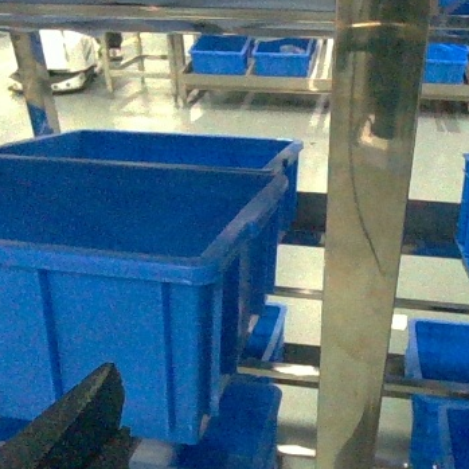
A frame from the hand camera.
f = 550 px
1. Distance the end effector must still advance to draw even with the blue box at pixel (15,274)?
A: 5.7 cm
B: 9.6 cm
C: 16.2 cm
D: 27.5 cm
D: 27.5 cm
2. With respect to the gripper, is the blue box at pixel (15,274) located on the left or on the right?
A: left
B: right
A: left
